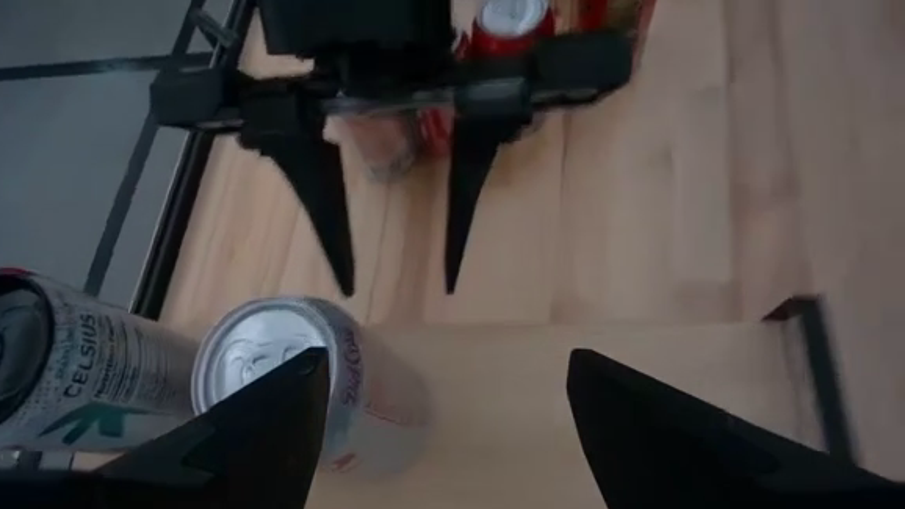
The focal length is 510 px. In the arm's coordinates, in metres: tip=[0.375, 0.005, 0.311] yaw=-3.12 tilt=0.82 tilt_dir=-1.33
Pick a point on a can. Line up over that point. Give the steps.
Can: at (47, 373)
Where the gripper would land: (507, 462)
Error right in the image ~ -0.122 m
Error up in the image ~ 0.012 m
Image right, in the arm's axes = (cos(yaw), sin(yaw)) = (cos(-3.12), sin(-3.12)) = (-1.000, -0.022)
Image up, in the arm's axes = (-sin(yaw), cos(yaw)) = (0.022, -1.000)
Move = error right * image right + error up * image up = -0.122 * (-1.000, -0.022) + 0.012 * (0.022, -1.000) = (0.122, -0.009) m
New position = tip + move = (0.375, 0.005) + (0.122, -0.009) = (0.497, -0.004) m
Length of the move = sqrt(0.122**2 + (-0.009)**2) = 0.122 m
Lined up before moving (within 0.02 m)? 0.122 >= 0.02, so no
